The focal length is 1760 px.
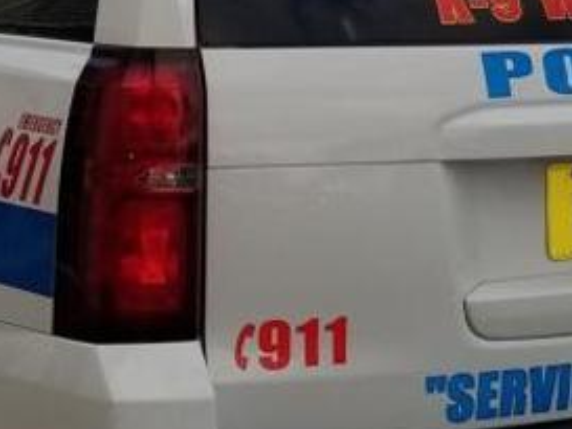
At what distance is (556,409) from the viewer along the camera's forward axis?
2.94 metres

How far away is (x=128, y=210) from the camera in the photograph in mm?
2612

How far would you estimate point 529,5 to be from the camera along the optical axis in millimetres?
2956

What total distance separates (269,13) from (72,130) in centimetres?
36

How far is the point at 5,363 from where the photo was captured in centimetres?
273

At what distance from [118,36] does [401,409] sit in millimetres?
736

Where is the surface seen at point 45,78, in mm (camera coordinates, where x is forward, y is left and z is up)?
(2735, 376, 212)

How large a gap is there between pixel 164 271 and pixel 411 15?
23.6 inches

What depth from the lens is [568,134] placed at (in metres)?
2.87

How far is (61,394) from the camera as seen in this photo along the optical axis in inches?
103

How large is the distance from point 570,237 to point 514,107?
9.8 inches

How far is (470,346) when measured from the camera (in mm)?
2841

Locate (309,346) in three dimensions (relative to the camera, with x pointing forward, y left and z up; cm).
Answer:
(272, -4, -20)

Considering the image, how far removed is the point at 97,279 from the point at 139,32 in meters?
0.38

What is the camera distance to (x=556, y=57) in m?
2.92

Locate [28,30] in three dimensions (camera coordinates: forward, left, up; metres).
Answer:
(2.90, 0.43, 0.31)

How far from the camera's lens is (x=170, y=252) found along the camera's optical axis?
8.62 feet
